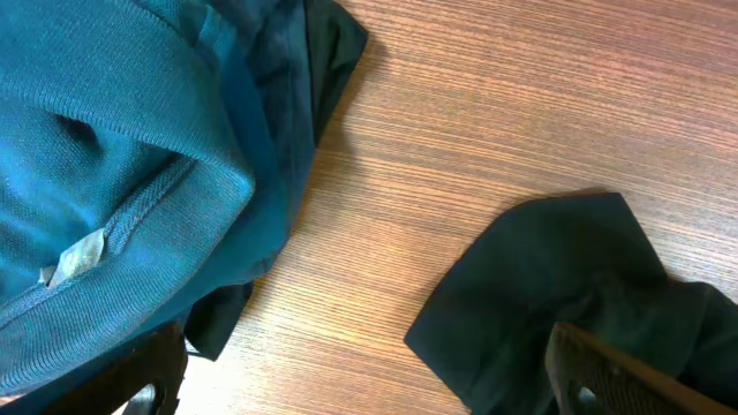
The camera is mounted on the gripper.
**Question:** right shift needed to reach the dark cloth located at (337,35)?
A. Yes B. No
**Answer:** B

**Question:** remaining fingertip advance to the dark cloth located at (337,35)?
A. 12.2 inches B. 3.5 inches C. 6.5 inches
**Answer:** C

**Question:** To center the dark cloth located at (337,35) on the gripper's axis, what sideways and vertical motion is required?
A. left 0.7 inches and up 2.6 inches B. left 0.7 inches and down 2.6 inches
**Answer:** A

